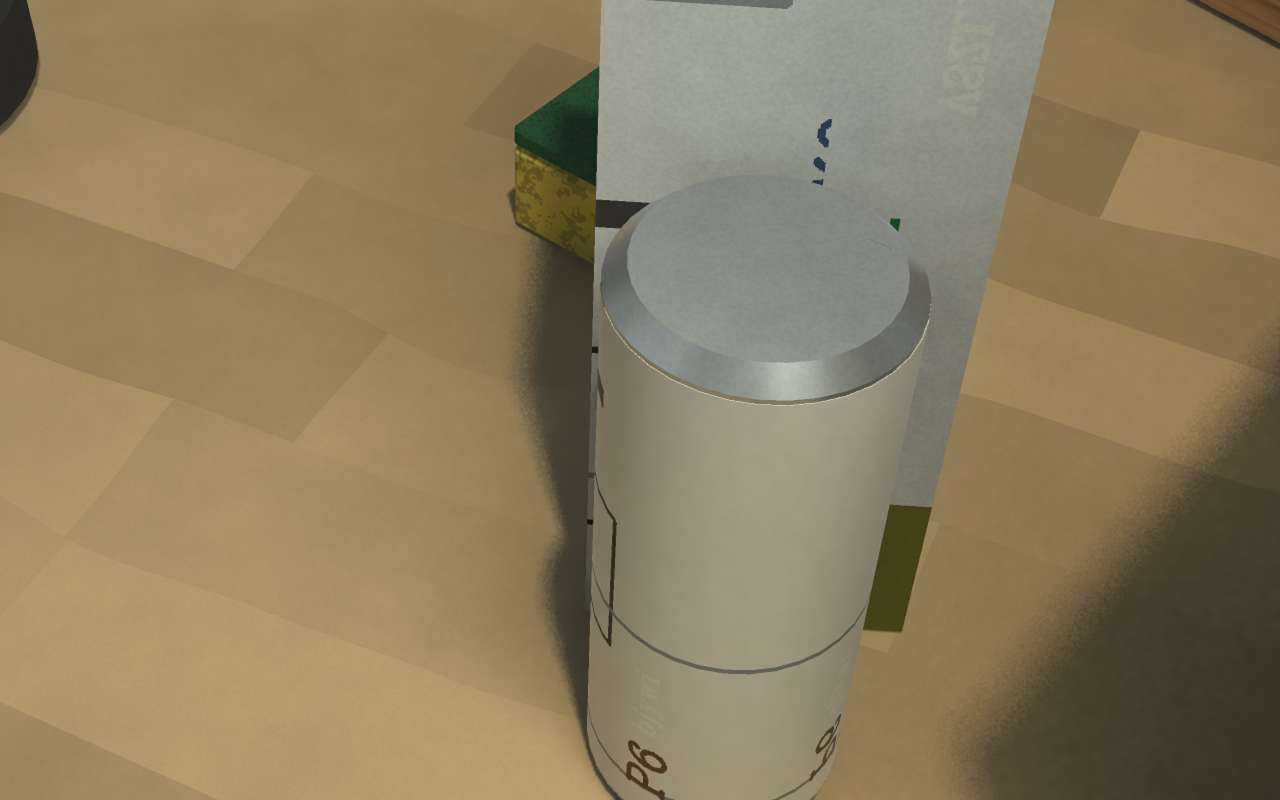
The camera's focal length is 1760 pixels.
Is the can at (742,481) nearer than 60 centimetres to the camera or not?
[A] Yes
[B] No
A

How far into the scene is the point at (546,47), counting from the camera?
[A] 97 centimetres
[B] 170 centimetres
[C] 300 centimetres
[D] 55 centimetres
D

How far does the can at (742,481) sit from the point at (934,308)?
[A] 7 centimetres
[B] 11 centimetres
A

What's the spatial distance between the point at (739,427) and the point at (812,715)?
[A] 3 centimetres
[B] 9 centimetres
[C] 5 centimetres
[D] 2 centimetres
B

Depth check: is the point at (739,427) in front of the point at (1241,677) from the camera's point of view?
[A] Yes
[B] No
A

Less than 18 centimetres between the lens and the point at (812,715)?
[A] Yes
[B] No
B

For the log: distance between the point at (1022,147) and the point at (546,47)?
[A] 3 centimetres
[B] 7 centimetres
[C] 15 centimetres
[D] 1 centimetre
C

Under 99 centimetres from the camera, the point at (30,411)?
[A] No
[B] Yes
B

